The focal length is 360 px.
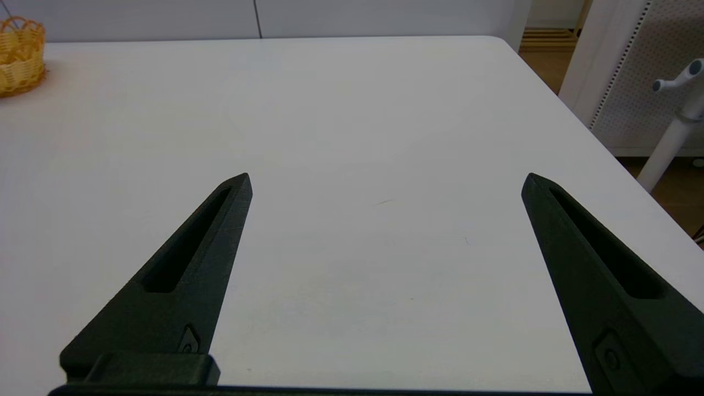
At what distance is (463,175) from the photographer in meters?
0.360

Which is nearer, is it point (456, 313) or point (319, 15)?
point (456, 313)

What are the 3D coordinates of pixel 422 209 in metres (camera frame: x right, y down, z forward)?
(0.064, 0.009, 0.329)

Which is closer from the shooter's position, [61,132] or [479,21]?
[61,132]

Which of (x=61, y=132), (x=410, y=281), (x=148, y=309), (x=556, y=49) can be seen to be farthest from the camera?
(x=556, y=49)

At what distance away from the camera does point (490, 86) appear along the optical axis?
483mm

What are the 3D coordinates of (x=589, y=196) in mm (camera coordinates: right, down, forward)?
(227, -4, 337)

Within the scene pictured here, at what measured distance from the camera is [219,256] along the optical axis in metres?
0.103

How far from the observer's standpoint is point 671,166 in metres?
1.475

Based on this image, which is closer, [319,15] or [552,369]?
[552,369]

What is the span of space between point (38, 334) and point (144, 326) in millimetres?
267

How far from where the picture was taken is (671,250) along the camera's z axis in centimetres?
29.2

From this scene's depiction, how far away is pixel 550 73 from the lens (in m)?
2.032

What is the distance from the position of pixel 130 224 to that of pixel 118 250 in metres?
0.030

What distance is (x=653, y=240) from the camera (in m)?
0.300

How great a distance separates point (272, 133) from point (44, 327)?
0.268 m

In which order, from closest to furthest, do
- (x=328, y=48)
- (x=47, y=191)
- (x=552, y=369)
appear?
(x=552, y=369) < (x=47, y=191) < (x=328, y=48)

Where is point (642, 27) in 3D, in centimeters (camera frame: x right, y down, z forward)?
(80.7, -48.1, 98.5)

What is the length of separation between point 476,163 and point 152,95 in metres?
0.434

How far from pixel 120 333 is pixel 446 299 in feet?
0.762

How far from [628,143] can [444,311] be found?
1.466 meters

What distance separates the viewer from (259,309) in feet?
0.867

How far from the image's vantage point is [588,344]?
9.1cm
